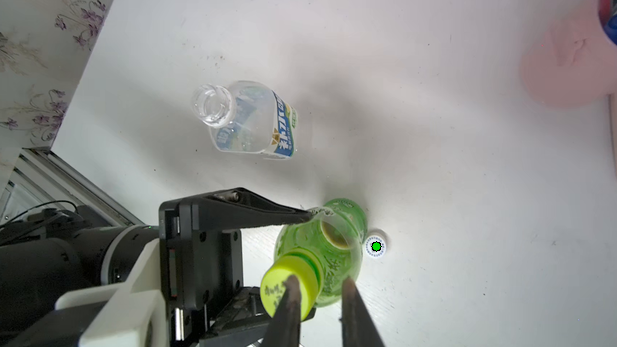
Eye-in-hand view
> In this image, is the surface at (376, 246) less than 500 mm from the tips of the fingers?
Yes.
